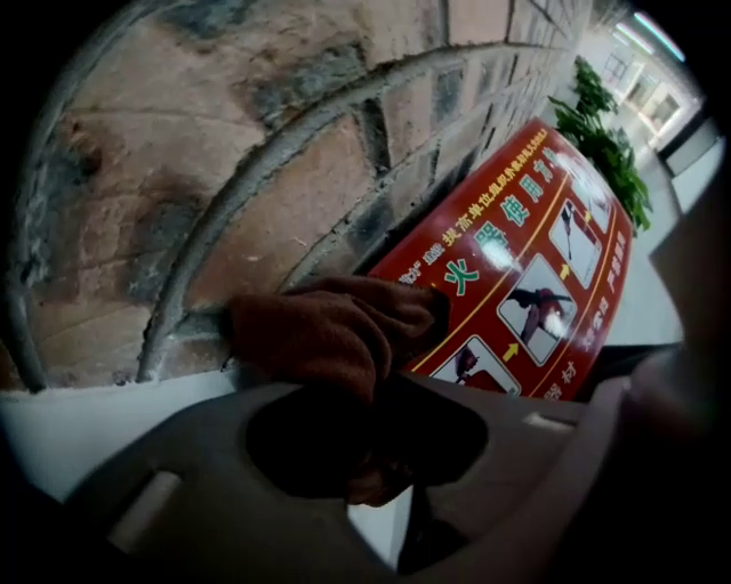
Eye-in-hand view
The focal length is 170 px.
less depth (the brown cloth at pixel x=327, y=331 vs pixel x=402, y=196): the brown cloth at pixel x=327, y=331
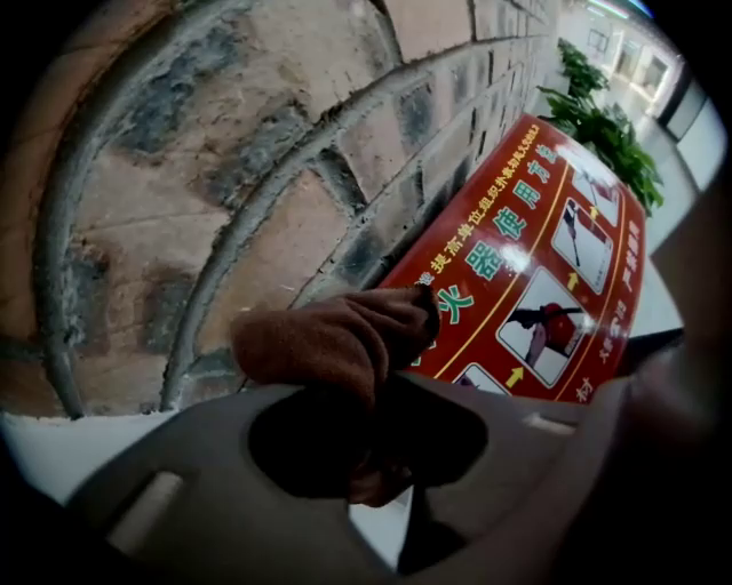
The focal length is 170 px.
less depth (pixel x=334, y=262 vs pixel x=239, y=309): pixel x=239, y=309
